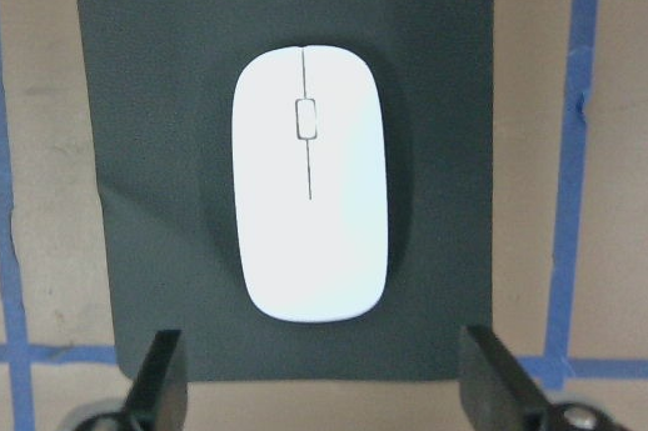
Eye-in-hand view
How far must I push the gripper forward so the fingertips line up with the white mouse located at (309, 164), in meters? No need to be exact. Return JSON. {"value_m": 0.07}
